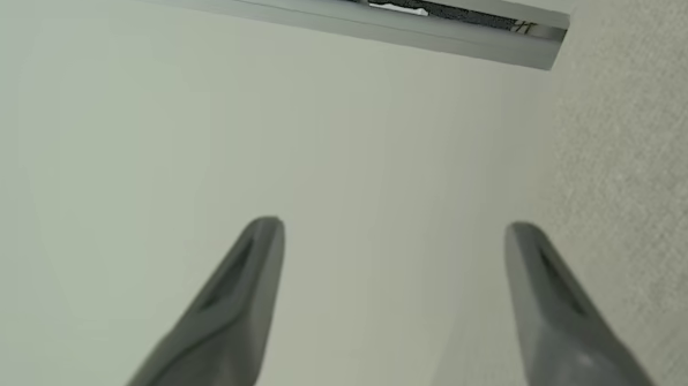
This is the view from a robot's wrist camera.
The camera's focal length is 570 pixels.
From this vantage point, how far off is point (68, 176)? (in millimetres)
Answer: 819 mm
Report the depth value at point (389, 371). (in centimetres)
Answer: 101.3 cm
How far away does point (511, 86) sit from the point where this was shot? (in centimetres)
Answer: 69.2 cm
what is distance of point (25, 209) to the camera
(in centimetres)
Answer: 85.2 cm
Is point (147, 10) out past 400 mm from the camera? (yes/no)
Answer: Yes
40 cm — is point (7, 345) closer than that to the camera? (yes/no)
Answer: No
